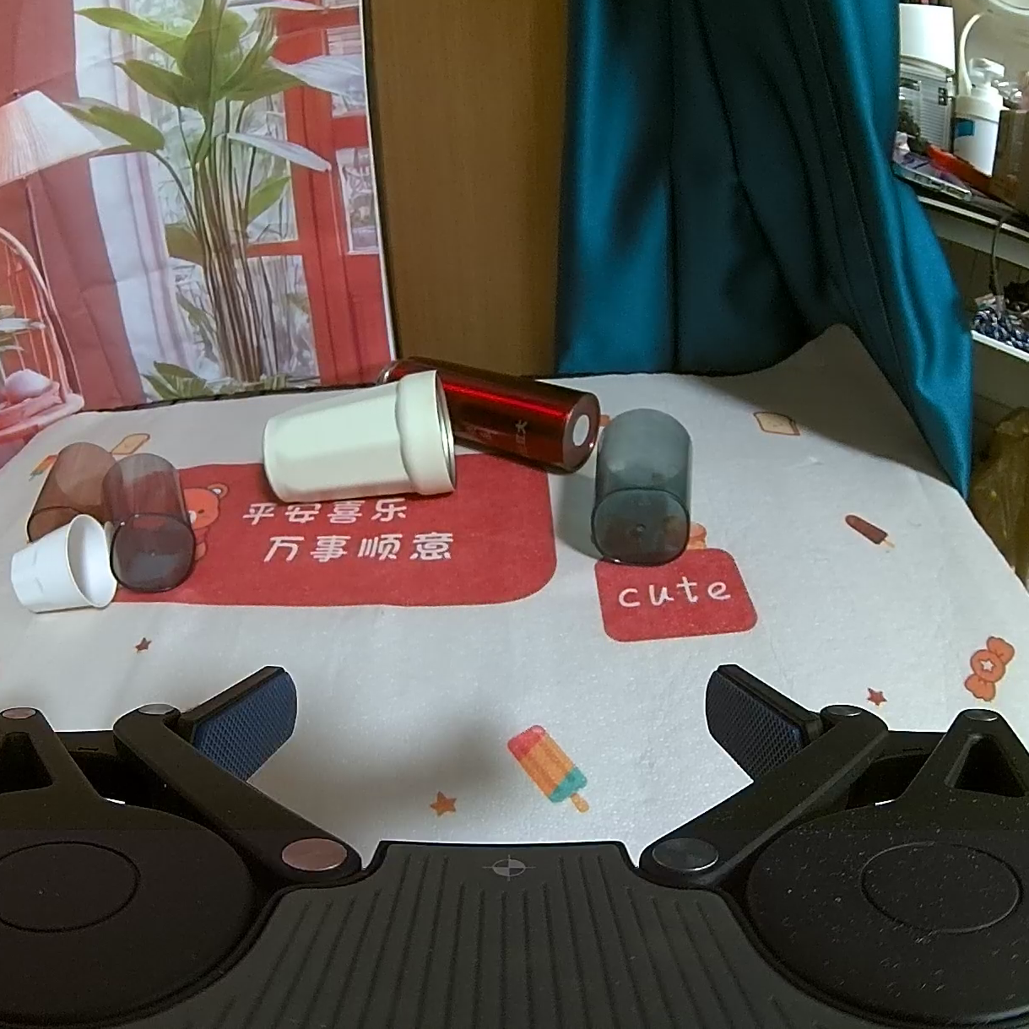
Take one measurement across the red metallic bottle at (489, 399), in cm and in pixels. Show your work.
Physical span ≈ 6.1 cm
Edge pixels: (478, 446), (496, 373)
Span in pixels = √((496 - 478)² + (446 - 373)²) = 75 px
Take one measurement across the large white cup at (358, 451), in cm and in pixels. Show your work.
Physical span ≈ 7.7 cm
Edge pixels: (350, 391), (364, 496)
Span in pixels = √((364 - 350)² + (496 - 391)²) = 106 px
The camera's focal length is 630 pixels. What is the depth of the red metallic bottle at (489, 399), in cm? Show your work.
Distance = focal length × physical span / span in pixels = 630 × 6.1 / 75 = 51.2 cm
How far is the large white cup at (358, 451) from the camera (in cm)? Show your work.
Distance = focal length × physical span / span in pixels = 630 × 7.7 / 106 = 45.8 cm
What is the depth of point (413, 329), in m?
0.819
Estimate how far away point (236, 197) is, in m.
0.688
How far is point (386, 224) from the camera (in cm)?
75.0
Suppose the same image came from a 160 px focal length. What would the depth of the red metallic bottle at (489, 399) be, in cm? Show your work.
Distance = focal length × physical span / span in pixels = 160 × 6.1 / 75 = 13.0 cm
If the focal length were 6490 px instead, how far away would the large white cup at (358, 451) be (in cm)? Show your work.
Distance = focal length × physical span / span in pixels = 6490 × 7.7 / 106 = 471.4 cm
